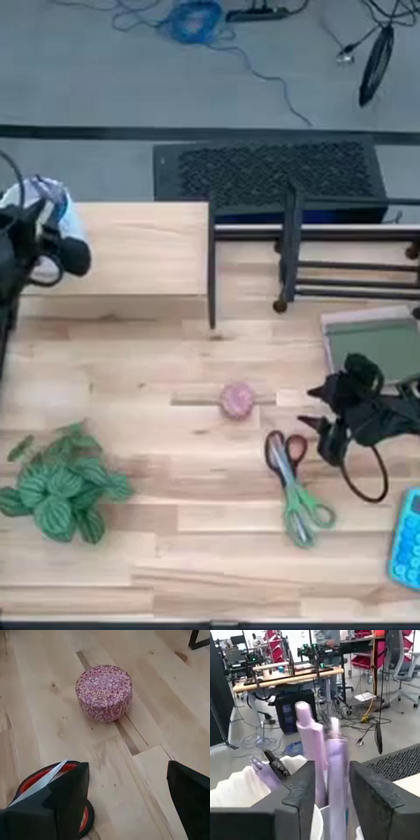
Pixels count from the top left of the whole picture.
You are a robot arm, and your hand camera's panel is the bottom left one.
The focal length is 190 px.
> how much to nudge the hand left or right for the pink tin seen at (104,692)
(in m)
Something like 0.017 m to the left.
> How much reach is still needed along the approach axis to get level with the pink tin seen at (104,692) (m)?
That'd be 0.103 m.
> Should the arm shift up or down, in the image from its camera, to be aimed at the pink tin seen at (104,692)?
It has to go up to point at the pink tin seen at (104,692).
